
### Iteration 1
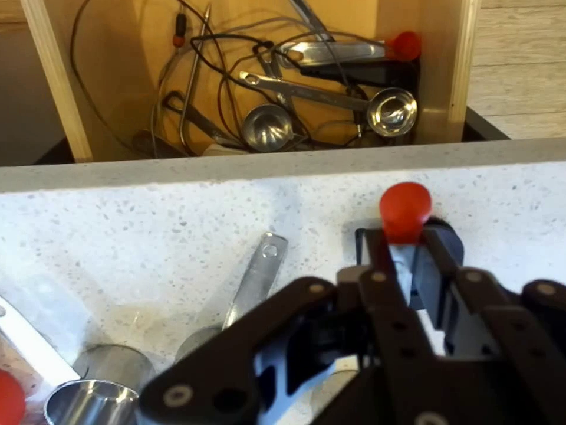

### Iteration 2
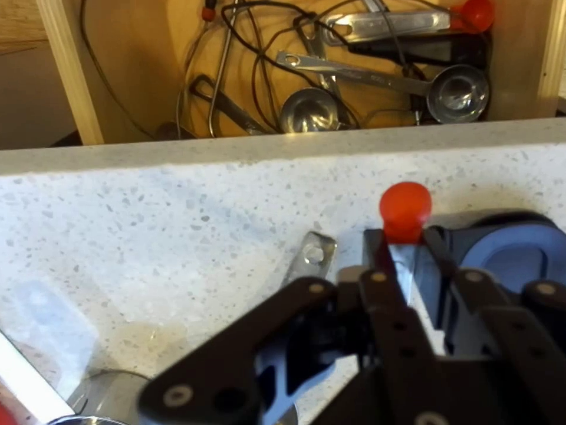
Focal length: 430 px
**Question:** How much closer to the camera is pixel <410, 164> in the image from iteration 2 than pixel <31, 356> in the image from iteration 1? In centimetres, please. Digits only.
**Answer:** 7.6

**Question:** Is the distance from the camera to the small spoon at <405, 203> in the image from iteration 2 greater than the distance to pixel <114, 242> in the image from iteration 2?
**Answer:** No.

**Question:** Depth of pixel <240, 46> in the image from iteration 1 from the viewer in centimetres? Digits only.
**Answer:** 34.3

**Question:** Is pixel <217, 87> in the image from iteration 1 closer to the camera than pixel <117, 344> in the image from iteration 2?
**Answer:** No.

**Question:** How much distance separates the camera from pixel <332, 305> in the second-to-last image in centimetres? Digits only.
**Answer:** 11.8

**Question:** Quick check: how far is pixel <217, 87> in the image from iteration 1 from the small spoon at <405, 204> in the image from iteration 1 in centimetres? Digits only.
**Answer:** 24.9

